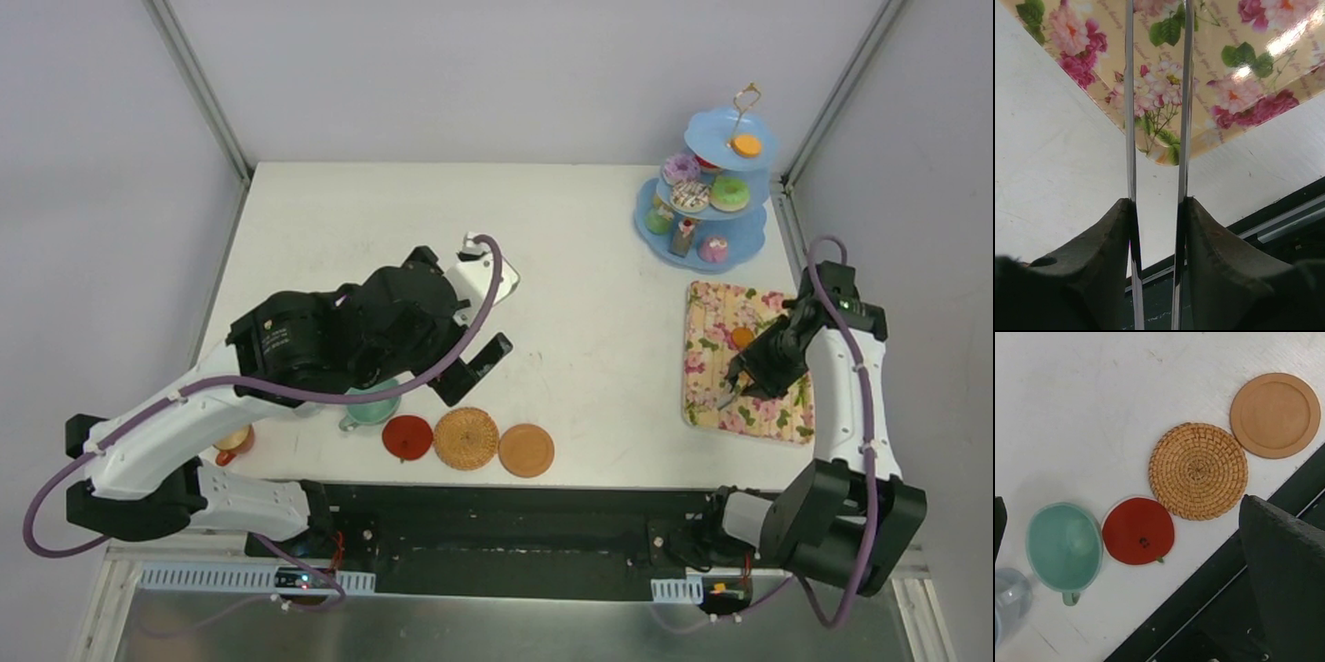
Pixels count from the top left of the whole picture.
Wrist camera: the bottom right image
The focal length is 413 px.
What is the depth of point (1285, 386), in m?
0.430
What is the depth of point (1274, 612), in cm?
11.5
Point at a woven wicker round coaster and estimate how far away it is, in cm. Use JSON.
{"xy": [1198, 470], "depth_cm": 45.4}
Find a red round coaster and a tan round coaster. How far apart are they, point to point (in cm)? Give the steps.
Red round coaster: pixel (1138, 531), depth: about 47.6 cm
Tan round coaster: pixel (1275, 415), depth: about 43.3 cm
Gap in the image plane: about 19.3 cm
Depth gap = 47.6 - 43.3 = 4.3 cm
Straight-line distance = sqrt(gap in the image plane^2 + depth gap^2) = sqrt(19.3^2 + 4.3^2) = 19.8 cm
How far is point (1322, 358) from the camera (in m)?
0.425
